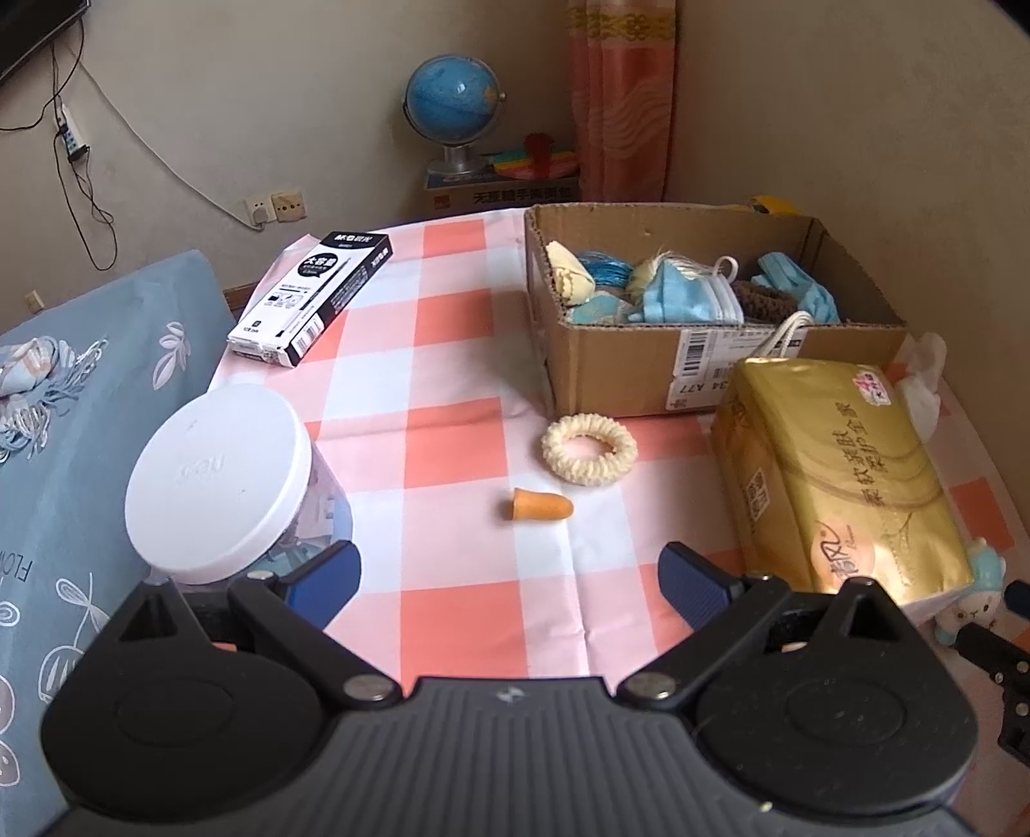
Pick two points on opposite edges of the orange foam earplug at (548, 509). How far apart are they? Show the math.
Physical size ~ 3.1 cm
Opposite edges: (510, 504), (573, 513)
Size in the image = sqrt((573 - 510)**2 + (513 - 504)**2) = 64 px
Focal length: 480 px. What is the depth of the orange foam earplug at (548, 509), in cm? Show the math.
Distance from the camera = focal length * physical size / size in the image = 480 * 3.1 / 64 = 23.2 cm
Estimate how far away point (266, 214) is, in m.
1.12
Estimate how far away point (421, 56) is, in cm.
86.0
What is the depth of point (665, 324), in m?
0.21
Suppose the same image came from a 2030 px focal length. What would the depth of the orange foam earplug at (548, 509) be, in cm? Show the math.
Distance from the camera = focal length * physical size / size in the image = 2030 * 3.1 / 64 = 98.3 cm
